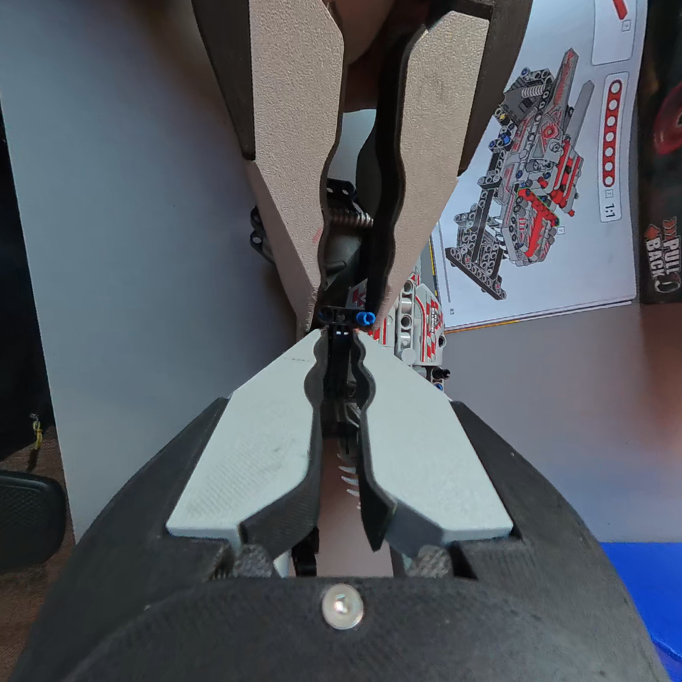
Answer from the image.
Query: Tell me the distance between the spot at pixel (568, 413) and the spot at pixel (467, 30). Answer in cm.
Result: 21.7 cm
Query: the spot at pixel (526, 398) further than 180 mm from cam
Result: yes
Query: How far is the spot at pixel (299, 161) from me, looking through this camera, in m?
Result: 0.109 m
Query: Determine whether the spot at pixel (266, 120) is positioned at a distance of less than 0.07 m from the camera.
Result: no
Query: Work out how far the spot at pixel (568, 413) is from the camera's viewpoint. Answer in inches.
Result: 9.0 in
